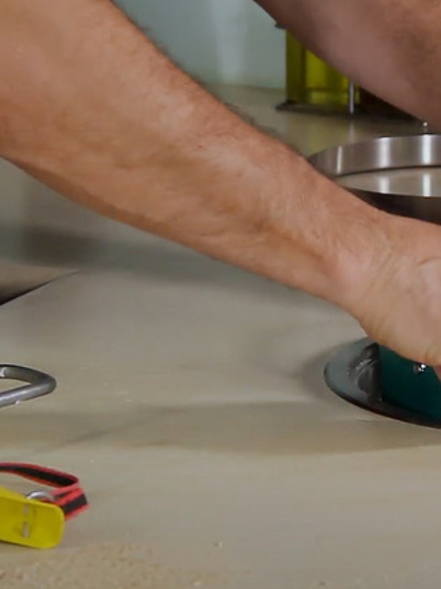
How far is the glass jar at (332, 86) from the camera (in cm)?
265.6
